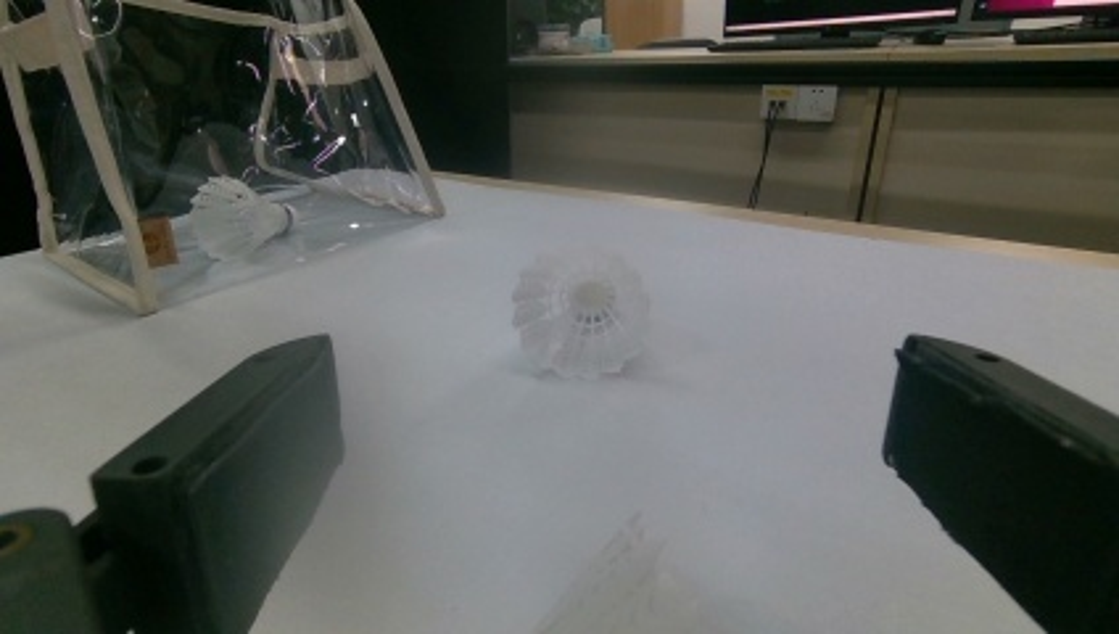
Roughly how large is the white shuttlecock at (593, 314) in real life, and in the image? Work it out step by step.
True span ≈ 6.1 cm
Edge pixels: (515, 314), (647, 314)
Span in the image = 647 − 515 = 132 px
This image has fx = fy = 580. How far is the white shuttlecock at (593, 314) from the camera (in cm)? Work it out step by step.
Distance from the camera = focal length × true span / span in the image = 580 × 6.1 / 132 = 26.8 cm
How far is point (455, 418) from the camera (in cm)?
24.5
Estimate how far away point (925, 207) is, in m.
1.29
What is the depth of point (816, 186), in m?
1.40
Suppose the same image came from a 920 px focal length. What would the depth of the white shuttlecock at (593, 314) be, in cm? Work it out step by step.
Distance from the camera = focal length × true span / span in the image = 920 × 6.1 / 132 = 42.5 cm
